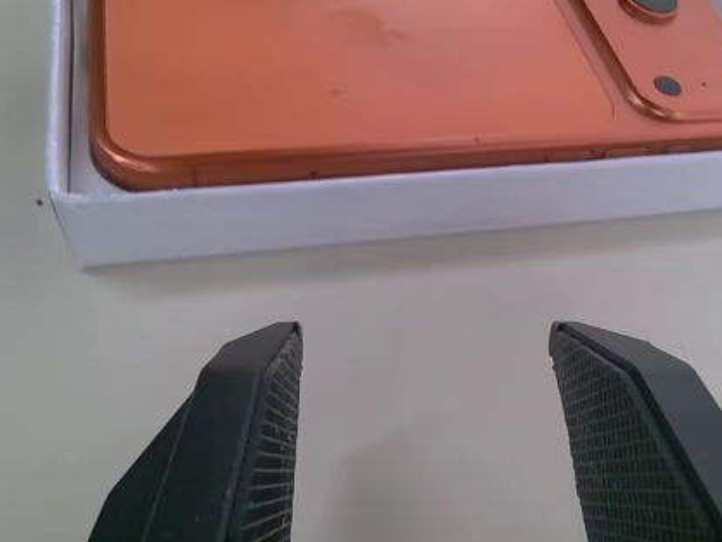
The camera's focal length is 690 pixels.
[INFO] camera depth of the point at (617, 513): 8 cm
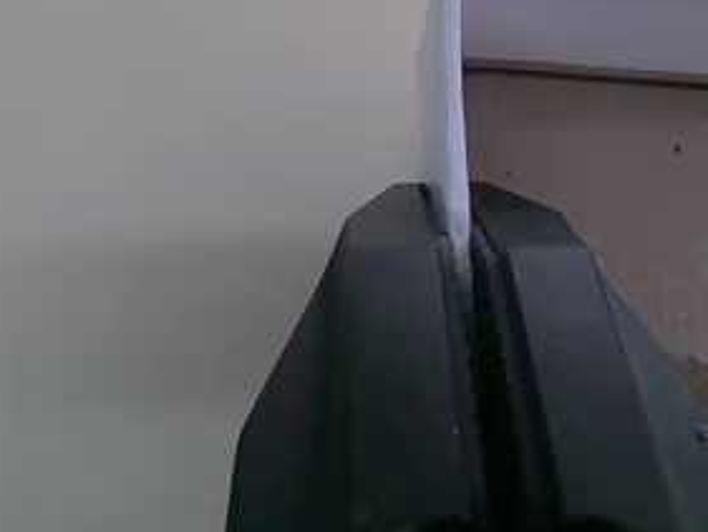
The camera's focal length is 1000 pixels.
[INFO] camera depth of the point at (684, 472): 6 cm
